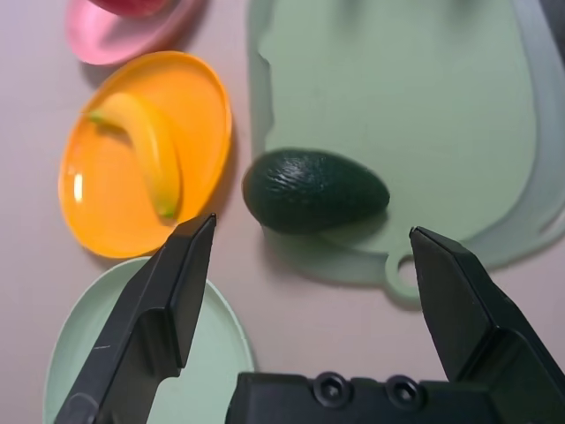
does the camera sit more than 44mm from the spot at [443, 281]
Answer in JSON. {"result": true}
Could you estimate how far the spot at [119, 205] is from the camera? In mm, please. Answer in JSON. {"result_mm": 336}
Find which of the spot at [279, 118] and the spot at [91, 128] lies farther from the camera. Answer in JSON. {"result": "spot at [91, 128]"}
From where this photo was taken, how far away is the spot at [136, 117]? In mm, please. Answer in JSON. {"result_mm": 315}
